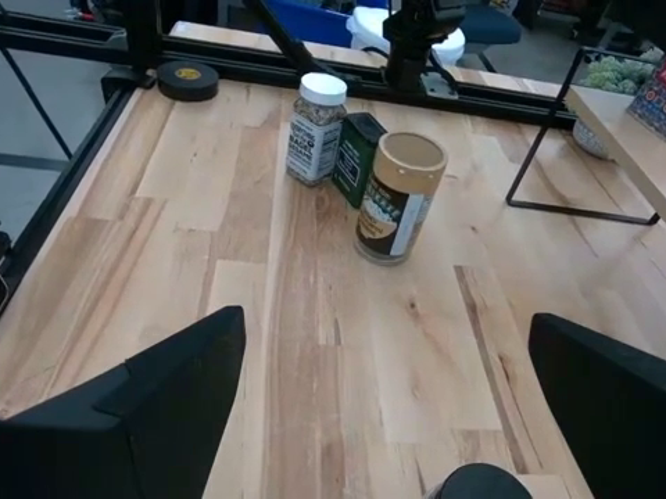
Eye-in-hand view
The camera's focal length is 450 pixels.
what's the gap in depth from pixel (x=591, y=294) to pixel (x=519, y=58)
Answer in cm. Use a full sentence. -> Subtracting the depth of pixel (x=591, y=294) from that of pixel (x=519, y=58) gives 310 cm.
The fuzzy green plant ball near (x=615, y=69) or pixel (x=297, y=247): which one is nearer the camera? Use a full sentence. -> Of the two, the fuzzy green plant ball near (x=615, y=69) and pixel (x=297, y=247), the one nearest the camera is pixel (x=297, y=247).
distance camera pixel (x=40, y=153)
Answer in cm. Tell me briefly. -> Looking through the camera, pixel (x=40, y=153) is about 177 cm away.
i need the depth for pixel (x=204, y=401)
Answer in cm. Use a full sentence. -> Relative to the camera, pixel (x=204, y=401) sits at a depth of 8 cm.
For pixel (x=31, y=391) and pixel (x=662, y=295), whose distance to the camera is larger? Use a full sentence. -> Measured from the camera, the farther of pixel (x=31, y=391) and pixel (x=662, y=295) is pixel (x=662, y=295).
how far away is the fuzzy green plant ball near (x=615, y=69) from pixel (x=297, y=247)
Answer in cm. Use a full sentence. -> distance from pixel (x=297, y=247) to the fuzzy green plant ball near (x=615, y=69) is roughly 50 cm
